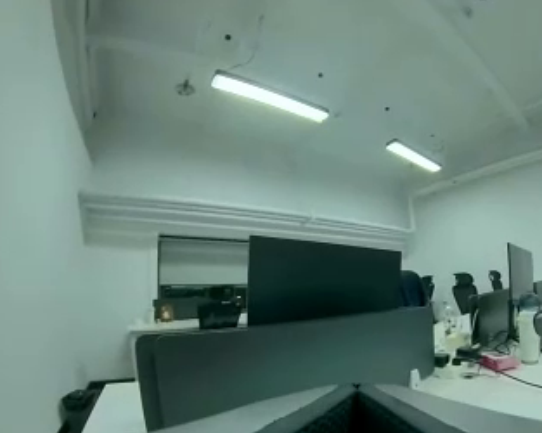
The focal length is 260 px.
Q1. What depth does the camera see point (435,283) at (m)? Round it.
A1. 3.9 metres

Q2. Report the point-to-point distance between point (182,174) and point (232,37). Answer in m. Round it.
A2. 1.7 metres

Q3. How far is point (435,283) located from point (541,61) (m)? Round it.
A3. 3.8 metres

